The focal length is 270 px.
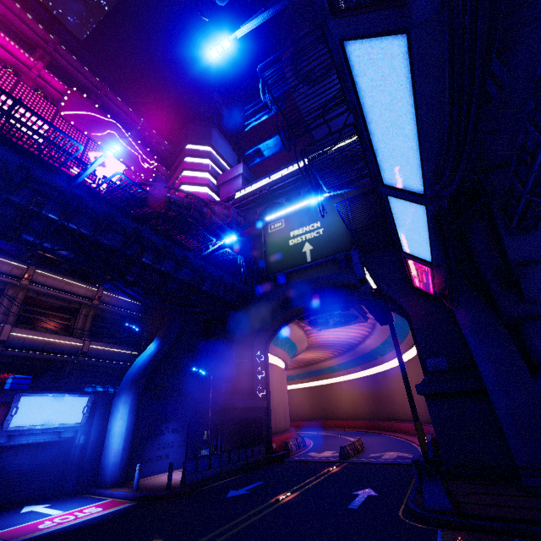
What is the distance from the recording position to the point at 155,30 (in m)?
50.9

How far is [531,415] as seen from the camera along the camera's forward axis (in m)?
10.2

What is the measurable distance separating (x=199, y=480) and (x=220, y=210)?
20.3m

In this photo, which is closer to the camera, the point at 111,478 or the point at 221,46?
the point at 221,46

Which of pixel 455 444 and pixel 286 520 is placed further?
pixel 455 444

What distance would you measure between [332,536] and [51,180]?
16.2 m

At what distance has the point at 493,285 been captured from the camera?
1343cm

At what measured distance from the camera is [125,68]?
2210 inches

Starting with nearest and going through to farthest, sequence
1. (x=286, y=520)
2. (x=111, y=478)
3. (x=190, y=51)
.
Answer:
1. (x=286, y=520)
2. (x=111, y=478)
3. (x=190, y=51)

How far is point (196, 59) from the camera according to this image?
166 feet

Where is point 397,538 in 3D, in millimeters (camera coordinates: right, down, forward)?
(3489, 7337, 7418)

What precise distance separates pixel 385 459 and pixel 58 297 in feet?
89.0

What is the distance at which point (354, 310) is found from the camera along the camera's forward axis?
24203 millimetres

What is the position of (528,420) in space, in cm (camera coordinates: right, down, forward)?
(973, 566, 1020)

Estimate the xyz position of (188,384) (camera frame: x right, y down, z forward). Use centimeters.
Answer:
(-629, 868, 2066)

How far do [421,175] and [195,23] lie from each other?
63687 mm

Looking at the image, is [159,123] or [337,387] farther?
[337,387]

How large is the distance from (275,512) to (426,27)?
14.0 meters

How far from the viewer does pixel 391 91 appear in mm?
5633

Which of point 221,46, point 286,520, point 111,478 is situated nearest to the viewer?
point 221,46

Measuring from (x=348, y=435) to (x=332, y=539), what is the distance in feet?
108

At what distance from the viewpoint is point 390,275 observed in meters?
17.7

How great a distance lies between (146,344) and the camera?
25.0 meters
